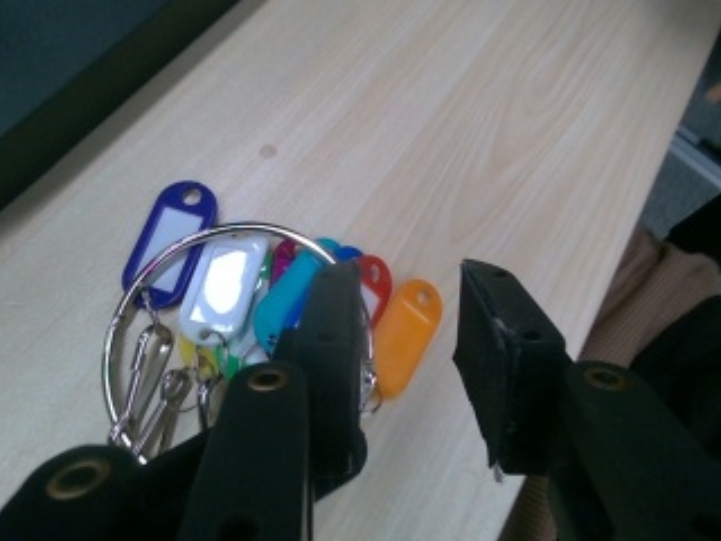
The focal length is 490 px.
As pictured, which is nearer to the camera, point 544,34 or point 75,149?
point 75,149

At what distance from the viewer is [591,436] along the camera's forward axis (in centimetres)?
6.1

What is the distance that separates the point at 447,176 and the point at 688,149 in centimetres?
120.5

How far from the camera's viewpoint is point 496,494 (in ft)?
0.58

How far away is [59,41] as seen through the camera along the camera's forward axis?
179 millimetres

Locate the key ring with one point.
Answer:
(224, 305)

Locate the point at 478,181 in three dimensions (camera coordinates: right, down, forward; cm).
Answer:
(5.2, -3.9, 21.3)

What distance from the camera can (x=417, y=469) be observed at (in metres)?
0.17

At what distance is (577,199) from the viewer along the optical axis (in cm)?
22.4

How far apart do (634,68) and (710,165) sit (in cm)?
111.4

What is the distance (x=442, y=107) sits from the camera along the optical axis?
219 mm

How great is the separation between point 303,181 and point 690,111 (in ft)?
4.38

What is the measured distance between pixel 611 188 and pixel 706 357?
0.12 m

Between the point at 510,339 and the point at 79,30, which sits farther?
the point at 79,30

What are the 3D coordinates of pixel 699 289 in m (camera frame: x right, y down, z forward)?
(0.214, 0.012, 0.305)

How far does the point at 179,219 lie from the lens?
0.17m

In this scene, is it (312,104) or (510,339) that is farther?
(312,104)

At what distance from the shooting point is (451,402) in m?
0.18
